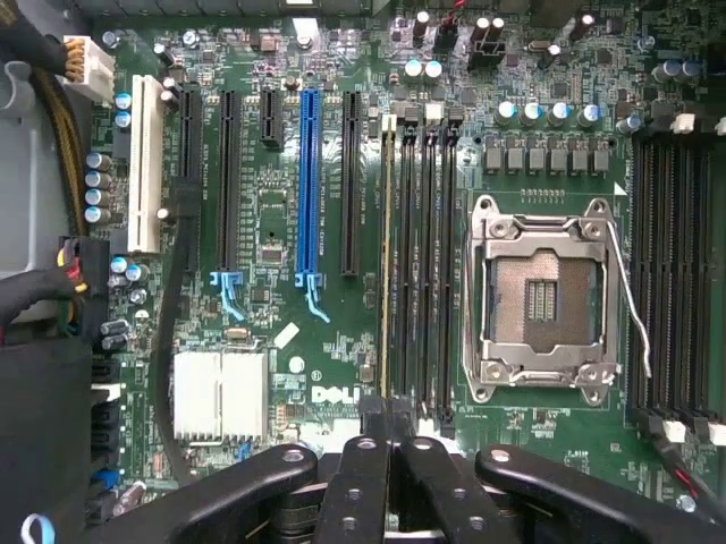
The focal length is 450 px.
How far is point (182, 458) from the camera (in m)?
0.225
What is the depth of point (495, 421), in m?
0.223
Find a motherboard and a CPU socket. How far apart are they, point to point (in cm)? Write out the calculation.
Motherboard: at (432, 214), depth ~ 22.1 cm
CPU socket: at (542, 277), depth ~ 22.0 cm
Offset in the image plane ~ 6.2 cm
Depth offset = 22.1 - 22.0 = 0.1 cm
Total distance = sqrt(offset in the image plane**2 + depth offset**2) = sqrt(6.2**2 + 0.1**2) = 6.2 cm
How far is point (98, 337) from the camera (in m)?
0.220
